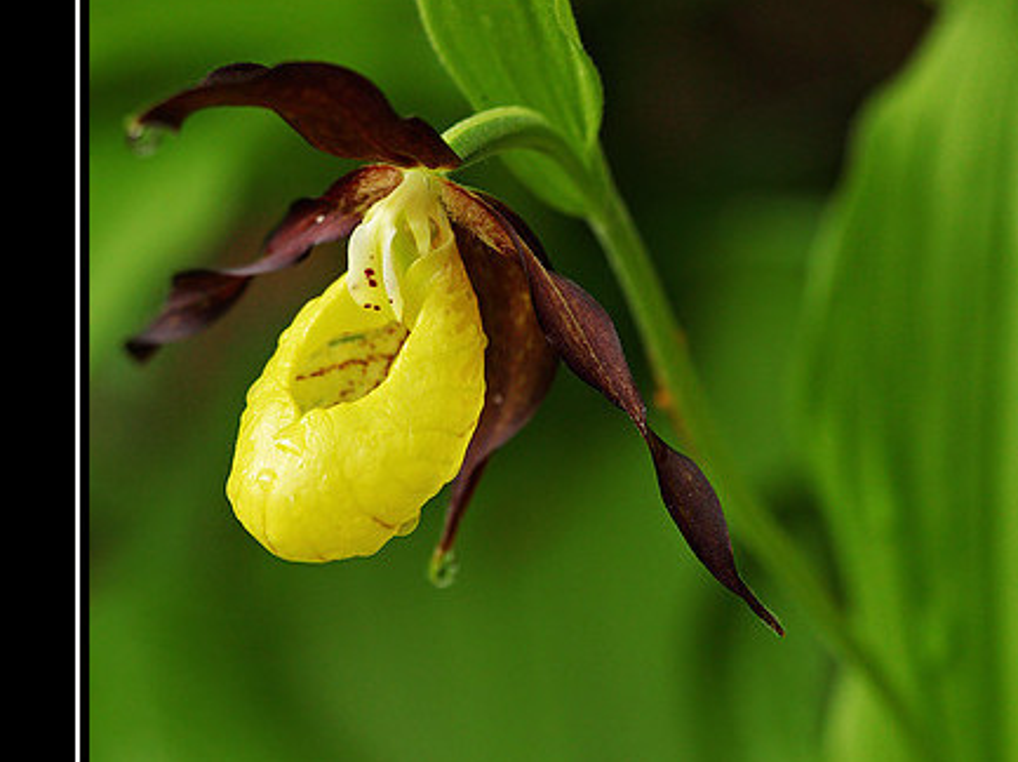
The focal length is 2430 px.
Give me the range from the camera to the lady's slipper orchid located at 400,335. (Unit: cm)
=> 22.7
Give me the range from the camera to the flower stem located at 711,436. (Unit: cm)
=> 24.0
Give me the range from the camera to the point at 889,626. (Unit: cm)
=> 28.1
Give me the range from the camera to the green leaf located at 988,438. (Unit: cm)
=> 28.1
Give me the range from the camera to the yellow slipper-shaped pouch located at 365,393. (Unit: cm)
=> 22.4
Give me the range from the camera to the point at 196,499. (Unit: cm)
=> 40.2
